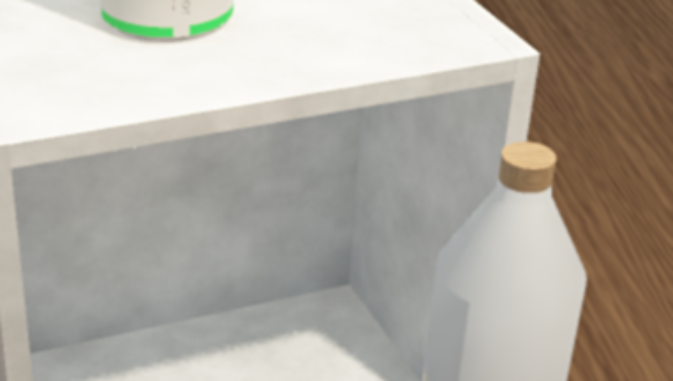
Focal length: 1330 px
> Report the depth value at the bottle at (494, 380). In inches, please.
approx. 30.9 in
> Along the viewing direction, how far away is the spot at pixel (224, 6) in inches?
approx. 32.6 in
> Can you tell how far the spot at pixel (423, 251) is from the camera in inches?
approx. 39.1 in
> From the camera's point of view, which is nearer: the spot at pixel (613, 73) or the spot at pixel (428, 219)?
the spot at pixel (428, 219)
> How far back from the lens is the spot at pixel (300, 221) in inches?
approx. 42.8 in
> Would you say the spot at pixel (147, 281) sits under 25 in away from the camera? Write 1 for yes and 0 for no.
0
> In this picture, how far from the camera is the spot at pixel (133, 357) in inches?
approx. 41.1 in
